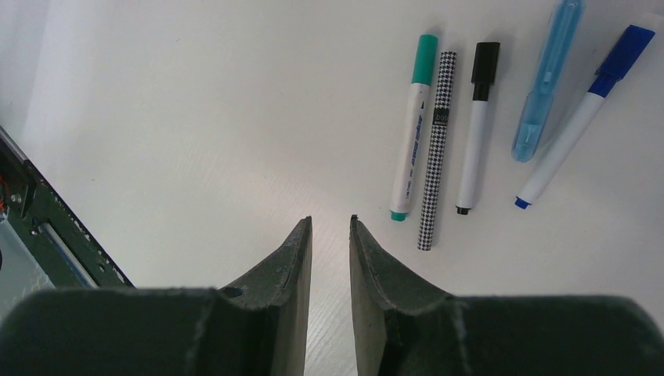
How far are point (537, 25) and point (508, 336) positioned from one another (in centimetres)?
21.6

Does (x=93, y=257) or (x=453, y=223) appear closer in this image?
(x=453, y=223)

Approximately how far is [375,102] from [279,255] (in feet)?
0.54

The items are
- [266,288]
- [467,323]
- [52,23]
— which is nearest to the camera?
[467,323]

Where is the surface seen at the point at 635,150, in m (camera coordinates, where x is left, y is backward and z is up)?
(-0.160, -0.177, 0.020)

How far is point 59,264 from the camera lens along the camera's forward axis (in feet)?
1.53

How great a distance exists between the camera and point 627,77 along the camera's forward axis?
17.5 cm

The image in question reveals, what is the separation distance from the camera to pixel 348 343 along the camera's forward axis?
271 millimetres

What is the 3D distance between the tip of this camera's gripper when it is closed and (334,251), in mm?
122

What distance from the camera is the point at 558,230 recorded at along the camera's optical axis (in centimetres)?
19.7

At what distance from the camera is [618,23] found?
0.575 feet

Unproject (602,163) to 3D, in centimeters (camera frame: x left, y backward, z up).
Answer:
(-14.8, -18.4, 1.4)

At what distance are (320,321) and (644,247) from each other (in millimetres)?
220

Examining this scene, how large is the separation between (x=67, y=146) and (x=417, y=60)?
17.82 inches

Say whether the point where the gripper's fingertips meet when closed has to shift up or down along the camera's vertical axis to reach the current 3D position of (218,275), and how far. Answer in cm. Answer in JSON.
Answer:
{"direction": "down", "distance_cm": 6.9}

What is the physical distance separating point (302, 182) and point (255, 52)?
116 millimetres

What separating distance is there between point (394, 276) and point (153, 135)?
34.5cm

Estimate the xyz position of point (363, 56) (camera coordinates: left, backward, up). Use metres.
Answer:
(-0.021, -0.240, 0.093)

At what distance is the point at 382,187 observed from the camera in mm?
244

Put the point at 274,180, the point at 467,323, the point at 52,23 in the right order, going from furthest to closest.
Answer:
the point at 52,23
the point at 274,180
the point at 467,323

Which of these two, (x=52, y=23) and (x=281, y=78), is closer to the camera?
(x=281, y=78)

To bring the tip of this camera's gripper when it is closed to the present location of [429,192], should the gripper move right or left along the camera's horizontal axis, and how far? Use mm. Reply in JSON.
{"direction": "right", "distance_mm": 64}

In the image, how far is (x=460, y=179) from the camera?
0.22 m

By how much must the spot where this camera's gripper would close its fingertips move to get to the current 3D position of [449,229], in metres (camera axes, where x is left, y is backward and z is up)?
(-0.078, -0.076, -0.011)

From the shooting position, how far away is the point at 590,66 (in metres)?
0.18

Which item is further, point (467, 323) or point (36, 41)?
point (36, 41)

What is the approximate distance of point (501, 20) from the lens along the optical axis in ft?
0.65
